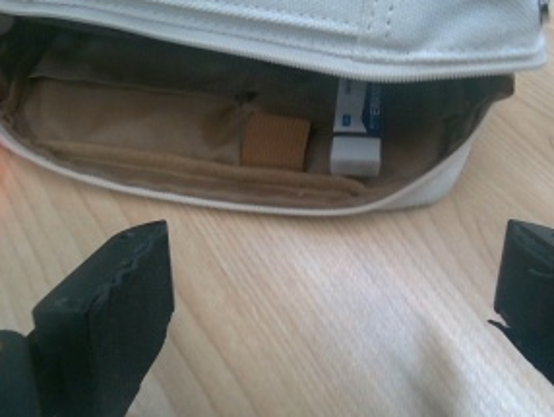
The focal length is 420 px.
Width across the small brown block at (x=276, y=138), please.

Around 2.4 cm across.

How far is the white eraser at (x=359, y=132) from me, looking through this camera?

Around 15.7 cm.

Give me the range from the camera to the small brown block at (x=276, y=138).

It's about 16.6 cm away.

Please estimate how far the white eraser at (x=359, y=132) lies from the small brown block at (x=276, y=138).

It's about 3.3 cm.

